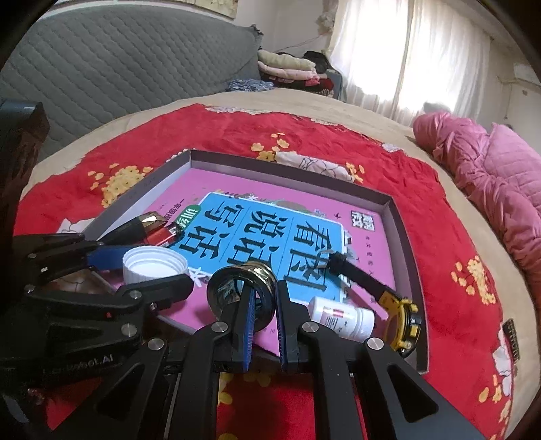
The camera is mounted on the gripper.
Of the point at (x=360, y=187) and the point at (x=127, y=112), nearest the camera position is the point at (x=360, y=187).
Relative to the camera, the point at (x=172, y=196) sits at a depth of 9.5 in.
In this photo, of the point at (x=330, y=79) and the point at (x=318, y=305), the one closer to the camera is the point at (x=318, y=305).
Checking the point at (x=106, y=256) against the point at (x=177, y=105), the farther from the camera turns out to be the point at (x=177, y=105).
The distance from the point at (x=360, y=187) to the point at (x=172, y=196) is 9.6 in.
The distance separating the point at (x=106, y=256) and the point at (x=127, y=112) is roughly 30.5 in.
